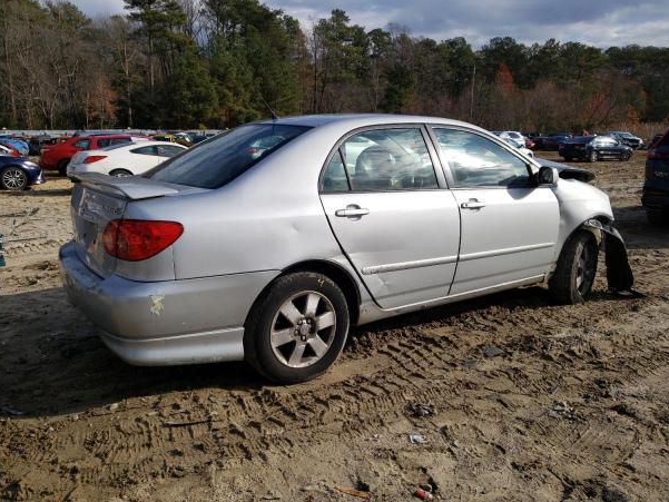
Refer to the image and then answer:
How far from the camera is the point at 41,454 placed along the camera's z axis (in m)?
2.73

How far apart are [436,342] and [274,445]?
1705 millimetres

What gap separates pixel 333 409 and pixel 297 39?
70215mm

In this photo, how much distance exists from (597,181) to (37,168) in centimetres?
1653

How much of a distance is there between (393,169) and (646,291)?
10.9 feet

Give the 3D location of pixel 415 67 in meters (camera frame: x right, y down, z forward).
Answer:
(11.14, -25.17, 77.74)

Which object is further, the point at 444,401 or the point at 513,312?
the point at 513,312

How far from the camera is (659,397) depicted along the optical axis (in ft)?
11.0

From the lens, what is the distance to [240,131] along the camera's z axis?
408cm

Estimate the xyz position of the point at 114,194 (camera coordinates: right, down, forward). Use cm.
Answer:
(-119, -31, 309)

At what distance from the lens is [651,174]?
27.9ft

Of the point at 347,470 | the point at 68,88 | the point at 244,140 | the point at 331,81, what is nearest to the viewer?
the point at 347,470

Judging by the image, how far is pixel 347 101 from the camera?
2606 inches

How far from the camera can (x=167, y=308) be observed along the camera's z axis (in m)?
2.91

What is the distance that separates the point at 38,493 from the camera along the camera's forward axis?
96.4 inches

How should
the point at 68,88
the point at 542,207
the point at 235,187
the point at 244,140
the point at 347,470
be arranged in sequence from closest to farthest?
1. the point at 347,470
2. the point at 235,187
3. the point at 244,140
4. the point at 542,207
5. the point at 68,88

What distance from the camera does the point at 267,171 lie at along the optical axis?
10.7 feet

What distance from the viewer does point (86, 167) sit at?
14055 millimetres

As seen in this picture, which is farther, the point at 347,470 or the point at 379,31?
the point at 379,31

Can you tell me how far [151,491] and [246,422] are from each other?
2.14 ft

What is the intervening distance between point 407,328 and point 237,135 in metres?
1.93

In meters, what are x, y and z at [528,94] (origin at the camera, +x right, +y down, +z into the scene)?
(24.38, -19.75, 71.17)

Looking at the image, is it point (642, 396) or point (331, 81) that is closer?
point (642, 396)
